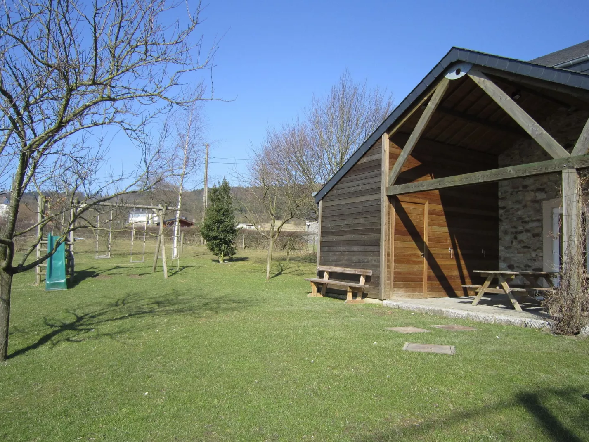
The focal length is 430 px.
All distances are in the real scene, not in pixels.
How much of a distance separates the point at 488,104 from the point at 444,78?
1818 millimetres

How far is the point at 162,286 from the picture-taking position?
12507mm

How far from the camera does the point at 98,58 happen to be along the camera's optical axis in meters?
4.85

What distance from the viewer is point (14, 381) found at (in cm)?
446

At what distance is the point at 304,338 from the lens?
5.87m

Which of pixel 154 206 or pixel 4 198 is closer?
pixel 4 198

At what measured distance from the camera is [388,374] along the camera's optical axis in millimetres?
4323

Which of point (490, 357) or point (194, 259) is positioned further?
point (194, 259)

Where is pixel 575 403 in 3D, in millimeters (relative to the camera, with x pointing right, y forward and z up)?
(2292, 3471, -1488)

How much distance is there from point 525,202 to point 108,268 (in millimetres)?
14713

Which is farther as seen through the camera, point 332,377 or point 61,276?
point 61,276

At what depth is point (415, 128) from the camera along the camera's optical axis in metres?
8.14

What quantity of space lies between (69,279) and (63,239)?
903 centimetres

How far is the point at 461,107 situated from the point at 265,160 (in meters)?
12.7

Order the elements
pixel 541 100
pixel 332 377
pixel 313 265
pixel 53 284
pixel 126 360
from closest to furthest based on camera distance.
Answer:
1. pixel 332 377
2. pixel 126 360
3. pixel 541 100
4. pixel 53 284
5. pixel 313 265

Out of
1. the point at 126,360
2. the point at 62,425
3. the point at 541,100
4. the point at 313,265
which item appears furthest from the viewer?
the point at 313,265

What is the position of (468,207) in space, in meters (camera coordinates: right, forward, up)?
(4.28, 10.54, 0.33)

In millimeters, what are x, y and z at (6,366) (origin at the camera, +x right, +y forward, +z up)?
(-3191, 4941, -1611)

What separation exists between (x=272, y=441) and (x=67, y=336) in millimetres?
4617

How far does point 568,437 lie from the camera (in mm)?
2958

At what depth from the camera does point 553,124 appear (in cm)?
960

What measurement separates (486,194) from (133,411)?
978 centimetres

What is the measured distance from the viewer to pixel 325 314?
26.2 feet
